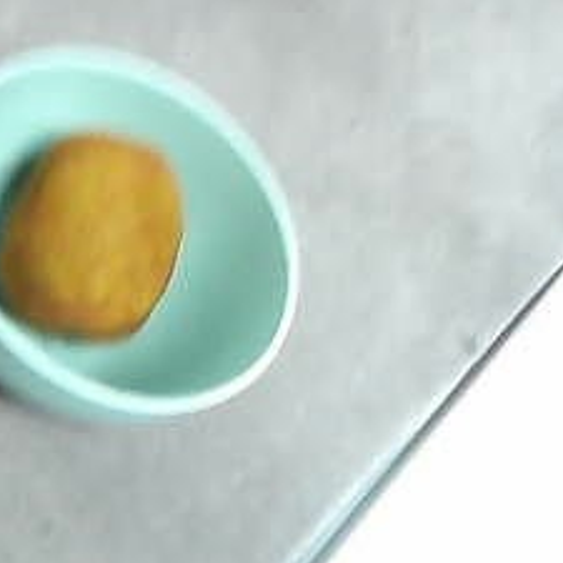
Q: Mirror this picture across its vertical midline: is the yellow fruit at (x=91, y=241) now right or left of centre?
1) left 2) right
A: 2
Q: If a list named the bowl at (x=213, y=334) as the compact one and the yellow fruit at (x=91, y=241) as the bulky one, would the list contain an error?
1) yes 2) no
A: 1
